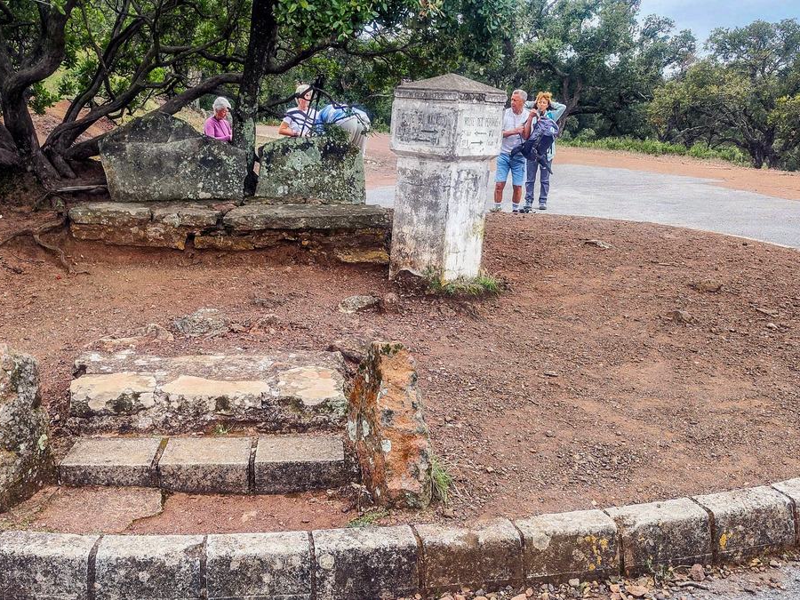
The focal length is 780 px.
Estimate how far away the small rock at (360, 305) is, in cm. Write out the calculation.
Edges: (338, 311), (376, 297)
Physical span: about 28.1 cm
Span in pixels = sqrt((376 - 338)^2 + (311 - 297)^2) = 40 px
Distance = focal length * physical span / span in pixels = 780 * 28.1 / 40 = 548.0 cm
